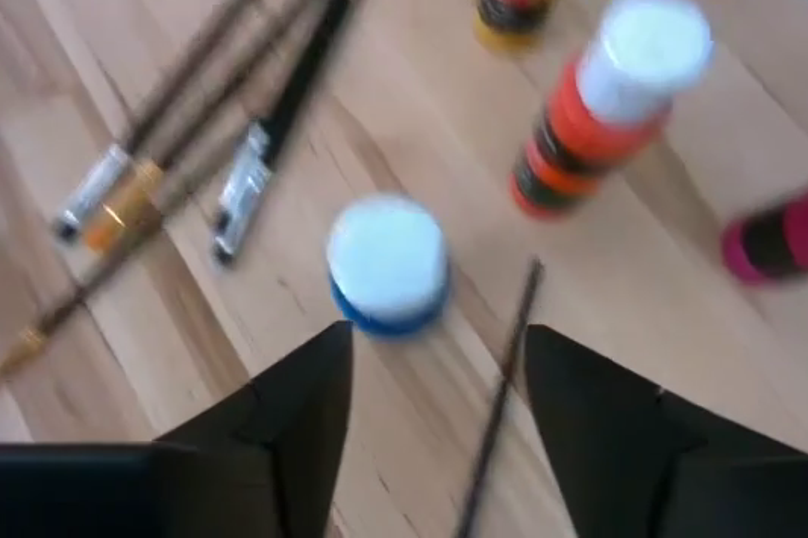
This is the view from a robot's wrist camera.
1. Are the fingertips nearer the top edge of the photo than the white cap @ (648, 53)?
no
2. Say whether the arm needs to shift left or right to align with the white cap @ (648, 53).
right
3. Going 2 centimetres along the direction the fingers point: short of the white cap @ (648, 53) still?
yes
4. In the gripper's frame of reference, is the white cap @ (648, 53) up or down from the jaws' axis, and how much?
6.5 centimetres up
